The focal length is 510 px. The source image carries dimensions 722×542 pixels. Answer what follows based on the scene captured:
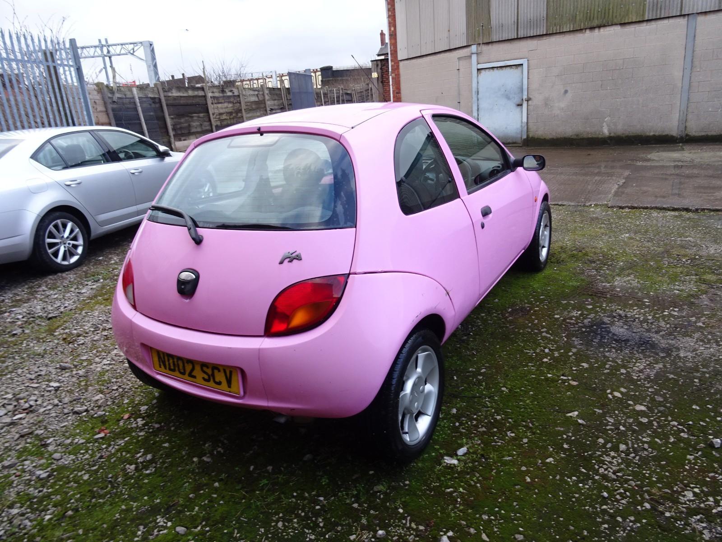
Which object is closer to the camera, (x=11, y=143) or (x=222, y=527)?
(x=222, y=527)

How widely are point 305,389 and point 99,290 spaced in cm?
381

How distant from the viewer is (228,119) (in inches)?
637

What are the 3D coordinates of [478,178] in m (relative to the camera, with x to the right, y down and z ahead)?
(0.79, -0.62, 3.41)

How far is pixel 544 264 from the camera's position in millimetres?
4871

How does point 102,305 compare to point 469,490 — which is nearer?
point 469,490

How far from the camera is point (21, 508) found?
2303mm

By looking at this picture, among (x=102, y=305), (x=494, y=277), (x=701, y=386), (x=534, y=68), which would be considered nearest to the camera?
(x=701, y=386)

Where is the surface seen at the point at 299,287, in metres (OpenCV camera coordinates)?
(-0.25, 0.07, 2.09)

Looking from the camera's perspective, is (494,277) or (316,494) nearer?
(316,494)

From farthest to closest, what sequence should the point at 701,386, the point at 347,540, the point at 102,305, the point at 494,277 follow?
the point at 102,305 > the point at 494,277 > the point at 701,386 > the point at 347,540

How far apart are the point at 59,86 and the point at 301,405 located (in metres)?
9.81

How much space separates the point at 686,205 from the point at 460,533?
6.19 meters

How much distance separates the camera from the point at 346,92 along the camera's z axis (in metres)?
23.8

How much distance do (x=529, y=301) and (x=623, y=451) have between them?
1826 millimetres

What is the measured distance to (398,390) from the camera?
2207 millimetres

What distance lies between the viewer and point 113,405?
3.09m

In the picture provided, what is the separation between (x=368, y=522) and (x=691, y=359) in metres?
2.33

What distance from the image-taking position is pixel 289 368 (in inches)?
80.6

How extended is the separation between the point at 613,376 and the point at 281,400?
2.08 m

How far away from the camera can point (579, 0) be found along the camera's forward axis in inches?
482

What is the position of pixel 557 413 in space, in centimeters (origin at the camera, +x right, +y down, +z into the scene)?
(107, 77, 275)

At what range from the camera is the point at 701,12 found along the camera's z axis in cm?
1095
